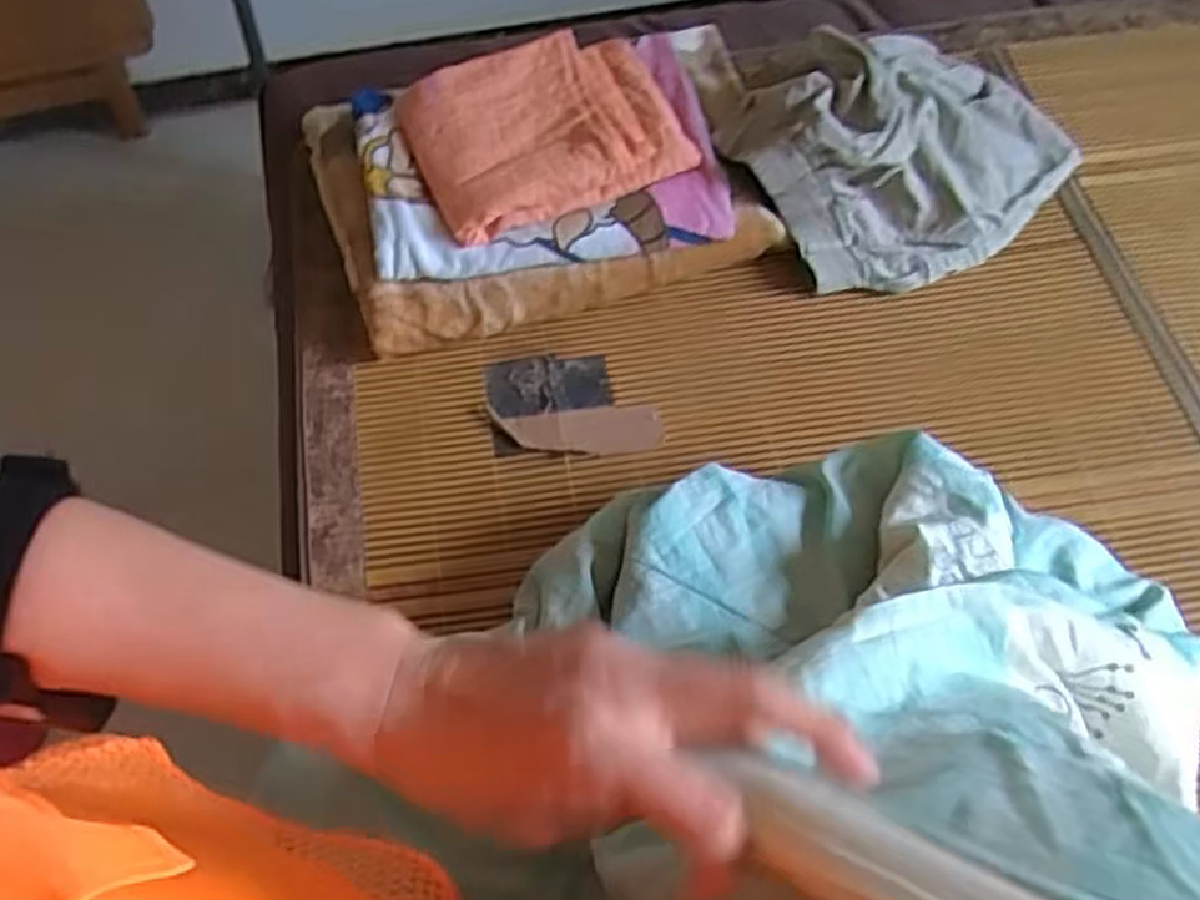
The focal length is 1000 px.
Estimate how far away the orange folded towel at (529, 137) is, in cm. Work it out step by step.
Opposite edges: (418, 170), (662, 91)
Actual size ≈ 23.7 cm
Size in the image = √((662 - 418)² + (170 - 91)²) = 256 px
Depth = focal length × actual size / size in the image = 1000 × 23.7 / 256 = 92.6 cm
